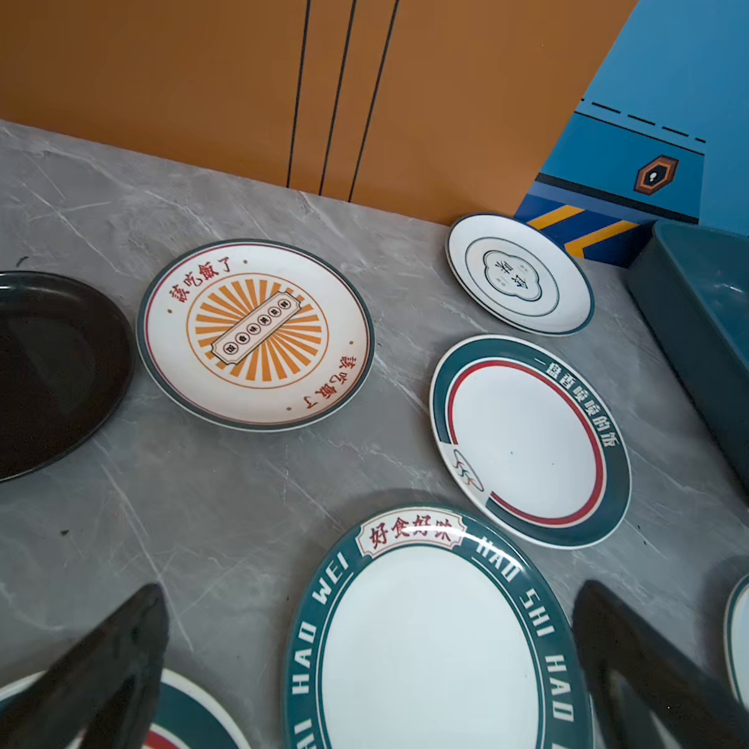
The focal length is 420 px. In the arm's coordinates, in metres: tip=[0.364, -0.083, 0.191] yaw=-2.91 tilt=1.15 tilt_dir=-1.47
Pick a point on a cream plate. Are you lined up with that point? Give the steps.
Cream plate: at (257, 341)
Going straight down, the gripper lands at: (286, 668)
Gap right in the picture ≈ -0.048 m
Gap up in the picture ≈ 0.202 m
Picture right, in the arm's axes = (cos(yaw), sin(yaw)) = (cos(-2.91), sin(-2.91)) = (-0.973, -0.230)
Picture up, in the arm's axes = (-sin(yaw), cos(yaw)) = (0.230, -0.973)
Move = gap right × picture right + gap up × picture up = -0.048 × (-0.973, -0.230) + 0.202 × (0.230, -0.973) = (0.093, -0.186) m
Target = tip + move = (0.364, -0.083) + (0.093, -0.186) = (0.457, -0.269) m
Length of the move = √(0.093² + (-0.186)²) = 0.208 m
Lined up (within 0.02 m)? 0.208 ≥ 0.02, so no
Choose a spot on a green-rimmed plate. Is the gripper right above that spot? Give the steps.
Green-rimmed plate: at (527, 435)
Going straight down, the gripper lands at: (286, 668)
Gap right in the picture ≈ 0.191 m
Gap up in the picture ≈ 0.165 m
Picture right, in the arm's axes = (cos(yaw), sin(yaw)) = (cos(-2.91), sin(-2.91)) = (-0.973, -0.230)
Picture up, in the arm's axes = (-sin(yaw), cos(yaw)) = (0.230, -0.973)
Move = gap right × picture right + gap up × picture up = 0.191 × (-0.973, -0.230) + 0.165 × (0.230, -0.973) = (-0.148, -0.204) m
Target = tip + move = (0.364, -0.083) + (-0.148, -0.204) = (0.216, -0.287) m
Length of the move = √((-0.148)² + (-0.204)²) = 0.252 m
Lined up (within 0.02 m)? 0.252 ≥ 0.02, so no
